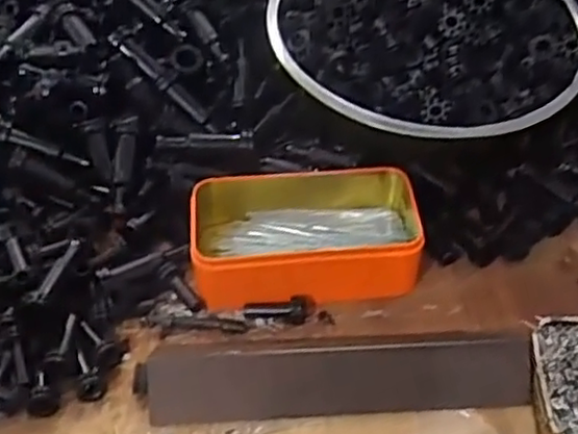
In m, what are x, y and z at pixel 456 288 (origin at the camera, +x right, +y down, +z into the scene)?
(0.109, 0.047, 0.468)

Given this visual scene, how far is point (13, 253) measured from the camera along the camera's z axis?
0.463 meters

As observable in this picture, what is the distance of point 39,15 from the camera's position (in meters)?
0.559

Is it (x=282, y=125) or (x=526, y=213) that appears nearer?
(x=526, y=213)

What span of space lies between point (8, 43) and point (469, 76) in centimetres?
33.1

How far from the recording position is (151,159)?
494 millimetres

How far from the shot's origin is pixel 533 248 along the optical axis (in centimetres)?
48.9

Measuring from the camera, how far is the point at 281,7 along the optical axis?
526 millimetres

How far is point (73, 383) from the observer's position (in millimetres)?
420

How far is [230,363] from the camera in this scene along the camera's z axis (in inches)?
16.43

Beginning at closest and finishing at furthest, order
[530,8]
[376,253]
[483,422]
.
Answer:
1. [483,422]
2. [376,253]
3. [530,8]

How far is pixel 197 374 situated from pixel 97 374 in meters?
0.059

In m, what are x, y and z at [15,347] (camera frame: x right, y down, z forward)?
(-0.163, 0.078, 0.434)

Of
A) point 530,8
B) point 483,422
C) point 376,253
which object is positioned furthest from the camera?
point 530,8

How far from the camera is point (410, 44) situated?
1.642 ft

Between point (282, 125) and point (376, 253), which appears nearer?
point (376, 253)

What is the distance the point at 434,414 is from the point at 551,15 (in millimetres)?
290

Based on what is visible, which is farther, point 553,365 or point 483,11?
point 483,11

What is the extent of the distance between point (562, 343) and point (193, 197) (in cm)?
24.2

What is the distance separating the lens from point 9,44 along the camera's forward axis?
54.0 cm

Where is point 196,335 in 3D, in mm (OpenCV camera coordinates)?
(-58, 74, 451)

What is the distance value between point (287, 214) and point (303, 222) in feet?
0.041

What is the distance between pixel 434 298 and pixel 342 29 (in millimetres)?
193
